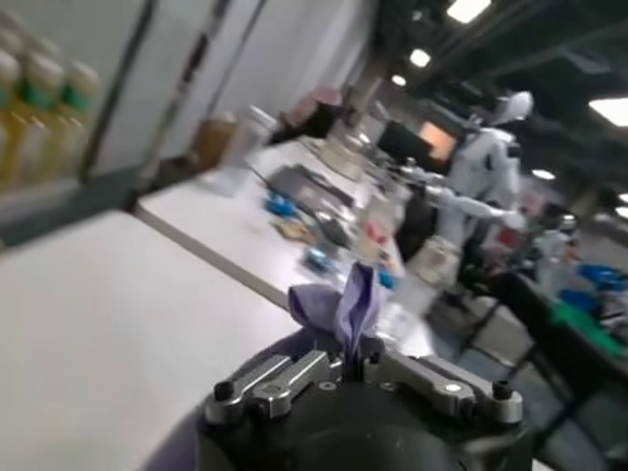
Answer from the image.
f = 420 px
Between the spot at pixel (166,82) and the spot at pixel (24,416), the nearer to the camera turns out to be the spot at pixel (24,416).
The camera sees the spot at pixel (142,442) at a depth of 32.3 centimetres.
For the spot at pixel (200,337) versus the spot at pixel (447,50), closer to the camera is the spot at pixel (200,337).
